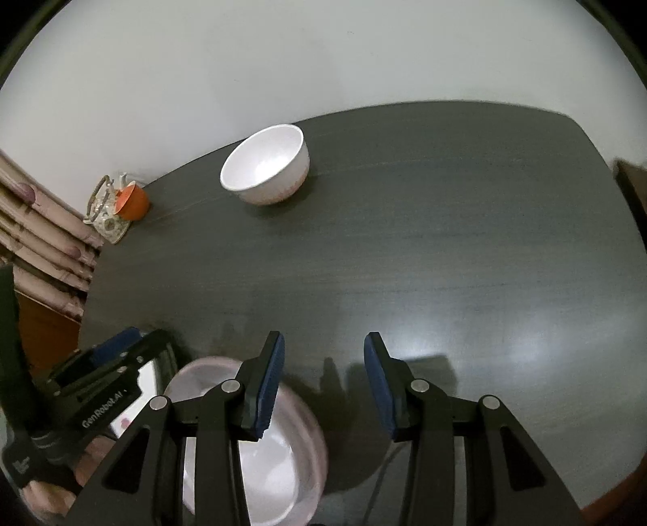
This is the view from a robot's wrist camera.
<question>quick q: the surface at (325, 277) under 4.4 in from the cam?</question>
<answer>no</answer>
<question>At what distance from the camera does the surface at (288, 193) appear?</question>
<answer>12 in</answer>
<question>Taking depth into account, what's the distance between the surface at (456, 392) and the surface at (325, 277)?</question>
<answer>7 in</answer>
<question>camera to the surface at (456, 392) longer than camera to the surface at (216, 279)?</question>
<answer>no</answer>
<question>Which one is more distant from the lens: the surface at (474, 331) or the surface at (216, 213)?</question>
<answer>the surface at (216, 213)</answer>
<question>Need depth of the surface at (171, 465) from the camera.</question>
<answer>2 in</answer>
